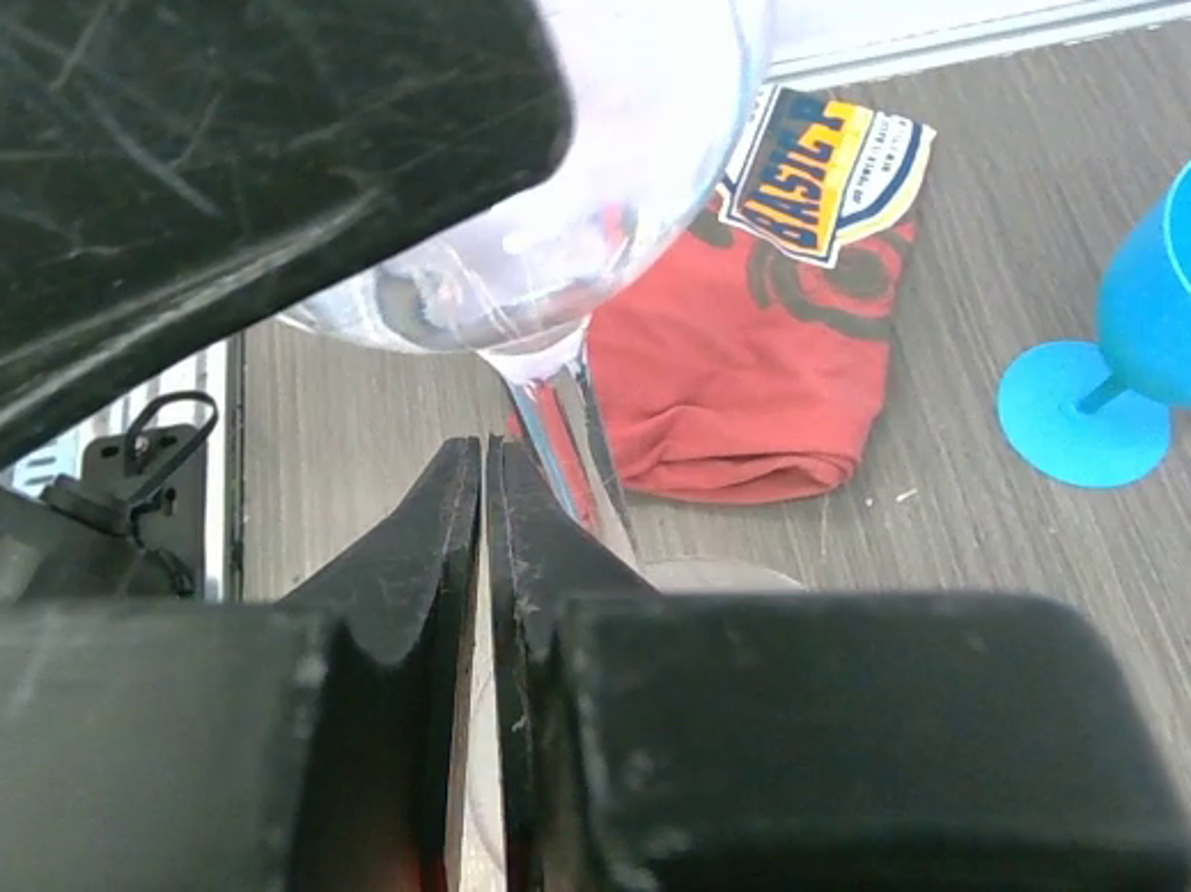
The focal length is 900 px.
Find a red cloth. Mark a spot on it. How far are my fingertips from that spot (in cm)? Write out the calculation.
Where the fingertips would meet: at (481, 460), depth ≈ 14.9 cm
Red cloth: at (740, 363), depth ≈ 42.2 cm
Ahead = object depth - fingertip depth = 42.2 - 14.9 = 27.3 cm
Right of the fingertips ≈ 11.7 cm
Down from the fingertips ≈ -1.3 cm
Distance = √(ahead² + right² + down²) = √(27.3² + 11.7² + (-1.3)²) = 29.7 cm
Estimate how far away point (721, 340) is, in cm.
42.7
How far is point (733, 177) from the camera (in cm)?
47.2
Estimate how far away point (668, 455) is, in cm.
42.2
